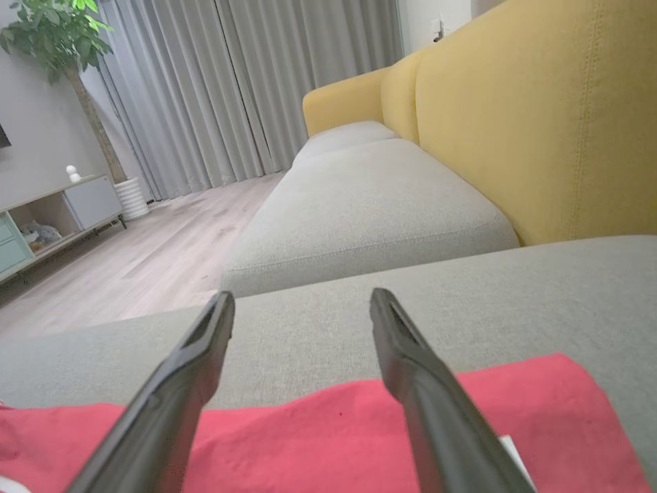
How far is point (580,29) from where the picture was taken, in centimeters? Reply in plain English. The distance from the camera to point (580,29) is 44.1 cm.
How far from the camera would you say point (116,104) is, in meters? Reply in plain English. Relative to the camera, point (116,104) sits at a depth of 3.416 m.
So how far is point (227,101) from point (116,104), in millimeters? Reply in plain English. As the crow flies, point (227,101) to point (116,104) is 1195 mm.
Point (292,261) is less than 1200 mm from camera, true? yes
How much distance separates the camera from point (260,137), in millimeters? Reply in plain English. The camera is separated from point (260,137) by 3524 mm.
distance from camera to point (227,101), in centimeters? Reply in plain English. The estimated depth of point (227,101) from the camera is 339.9 cm.
